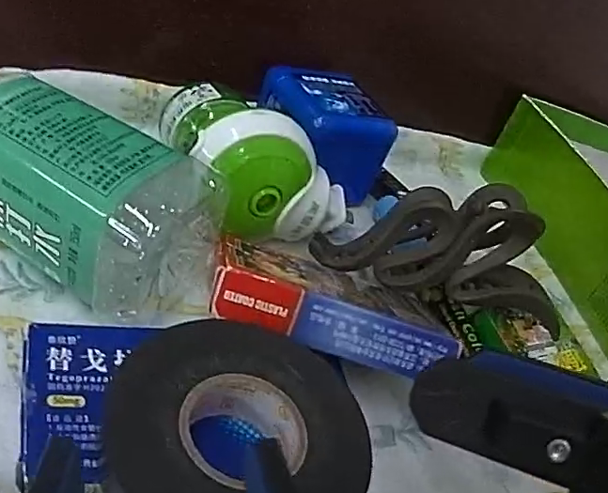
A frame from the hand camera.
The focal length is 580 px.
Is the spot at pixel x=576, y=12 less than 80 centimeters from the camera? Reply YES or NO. YES
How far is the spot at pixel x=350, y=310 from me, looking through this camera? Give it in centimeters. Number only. 18.8
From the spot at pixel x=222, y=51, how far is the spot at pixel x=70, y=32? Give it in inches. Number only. 3.1
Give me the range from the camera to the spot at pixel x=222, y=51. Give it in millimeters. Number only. 289
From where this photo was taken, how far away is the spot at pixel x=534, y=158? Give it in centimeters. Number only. 36.9
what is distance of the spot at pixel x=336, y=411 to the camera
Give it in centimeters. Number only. 16.3
